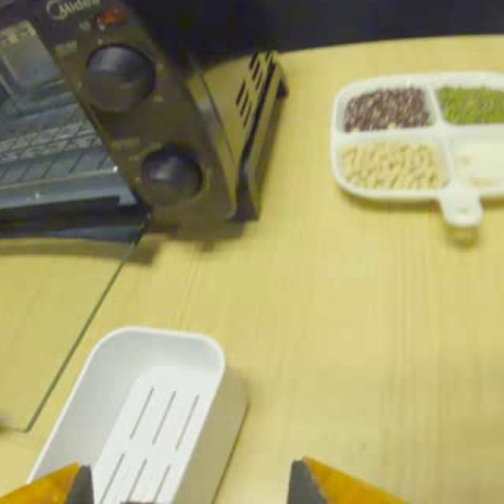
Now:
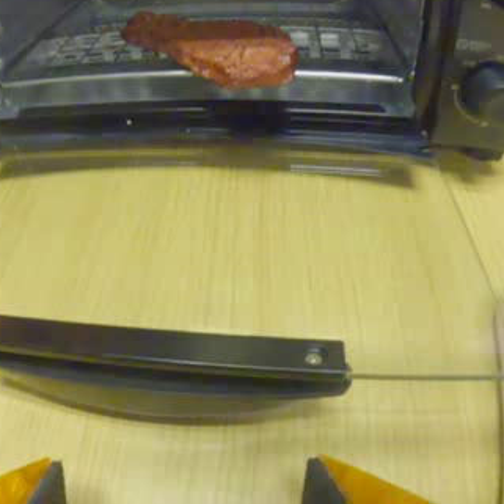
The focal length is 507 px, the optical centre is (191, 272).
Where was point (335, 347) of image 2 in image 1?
out of view
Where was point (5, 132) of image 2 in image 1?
out of view
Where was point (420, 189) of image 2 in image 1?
[155, 264]
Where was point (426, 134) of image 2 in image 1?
[152, 216]
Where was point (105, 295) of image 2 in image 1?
out of view
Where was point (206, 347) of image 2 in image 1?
out of view
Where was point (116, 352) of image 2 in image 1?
out of view
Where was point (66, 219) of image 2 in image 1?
out of view
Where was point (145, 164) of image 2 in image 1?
out of view
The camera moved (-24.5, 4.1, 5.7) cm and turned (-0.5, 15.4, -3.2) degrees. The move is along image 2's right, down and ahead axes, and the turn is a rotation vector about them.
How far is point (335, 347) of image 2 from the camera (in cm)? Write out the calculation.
Same point in image 1: out of view, so can't triangulate
Estimated depth ≈ 15.2 cm
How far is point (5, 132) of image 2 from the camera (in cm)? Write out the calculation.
Same point in image 1: out of view, so can't triangulate
Estimated depth ≈ 29.3 cm
